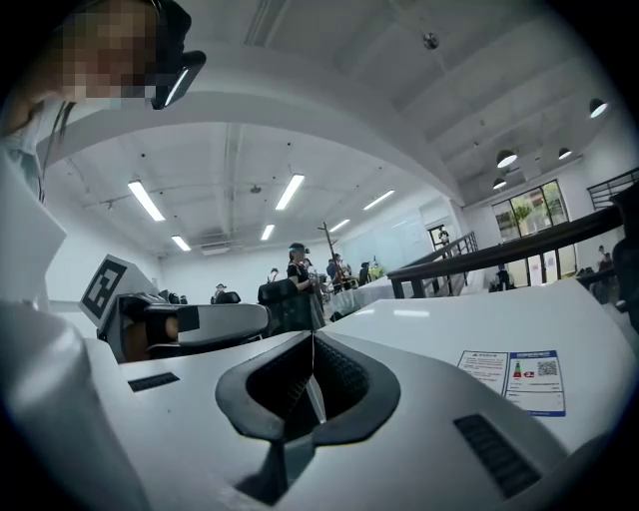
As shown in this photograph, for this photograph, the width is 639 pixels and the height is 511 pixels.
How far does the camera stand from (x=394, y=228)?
4546 millimetres

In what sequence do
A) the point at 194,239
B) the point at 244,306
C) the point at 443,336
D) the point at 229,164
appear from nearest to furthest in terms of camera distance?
the point at 244,306 → the point at 443,336 → the point at 229,164 → the point at 194,239

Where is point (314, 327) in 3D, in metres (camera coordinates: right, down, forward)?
(-0.025, 0.607, 1.200)

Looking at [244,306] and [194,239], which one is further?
[194,239]

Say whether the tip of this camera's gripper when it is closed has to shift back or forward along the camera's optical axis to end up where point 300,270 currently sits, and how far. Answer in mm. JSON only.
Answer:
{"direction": "forward", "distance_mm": 1749}

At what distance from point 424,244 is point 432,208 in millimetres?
1116

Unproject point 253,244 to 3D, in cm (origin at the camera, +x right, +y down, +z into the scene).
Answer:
(-216.5, -41.3, 487.0)

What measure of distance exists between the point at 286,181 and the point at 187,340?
3.813 m

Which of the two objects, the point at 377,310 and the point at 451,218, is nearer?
the point at 377,310

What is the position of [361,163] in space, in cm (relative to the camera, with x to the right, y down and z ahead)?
(110.0, -227.7, 325.5)

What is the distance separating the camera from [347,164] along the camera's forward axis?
321.6 cm

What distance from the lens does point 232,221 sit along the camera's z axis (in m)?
4.055

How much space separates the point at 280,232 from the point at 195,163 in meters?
3.528

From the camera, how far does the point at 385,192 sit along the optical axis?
4084mm

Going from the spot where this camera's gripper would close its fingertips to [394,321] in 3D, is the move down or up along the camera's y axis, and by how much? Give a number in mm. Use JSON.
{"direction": "down", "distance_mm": 60}

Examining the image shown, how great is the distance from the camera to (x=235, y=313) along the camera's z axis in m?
0.106

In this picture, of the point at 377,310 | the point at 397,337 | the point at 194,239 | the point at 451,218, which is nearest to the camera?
the point at 397,337

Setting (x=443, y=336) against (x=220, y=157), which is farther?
(x=220, y=157)

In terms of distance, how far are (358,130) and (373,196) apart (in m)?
3.984

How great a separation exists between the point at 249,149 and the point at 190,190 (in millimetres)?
1432

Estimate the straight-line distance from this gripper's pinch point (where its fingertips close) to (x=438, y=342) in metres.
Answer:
0.152

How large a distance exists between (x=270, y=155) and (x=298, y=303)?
9.026 ft

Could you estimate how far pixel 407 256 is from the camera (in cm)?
436.5

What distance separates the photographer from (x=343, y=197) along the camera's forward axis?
4.613 meters

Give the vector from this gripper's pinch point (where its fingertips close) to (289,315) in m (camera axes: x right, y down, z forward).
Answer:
(-0.223, 0.440, 1.075)

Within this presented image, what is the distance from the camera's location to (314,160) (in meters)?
2.919

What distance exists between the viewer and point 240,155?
221.4cm
